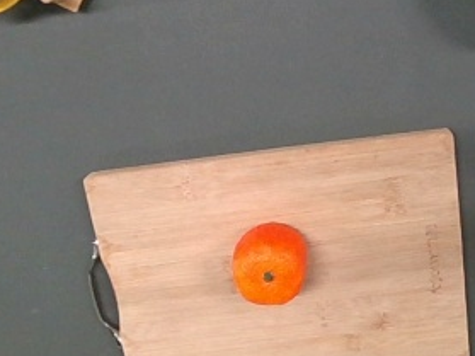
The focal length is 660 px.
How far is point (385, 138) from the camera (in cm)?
57.9
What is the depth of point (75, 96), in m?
0.580
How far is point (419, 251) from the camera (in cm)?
60.5
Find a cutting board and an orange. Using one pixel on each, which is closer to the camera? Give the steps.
Cutting board: pixel (377, 314), depth ≈ 62.2 cm
Orange: pixel (271, 251), depth ≈ 55.1 cm
Compare the depths: 55.1 < 62.2
Closer to the camera: orange
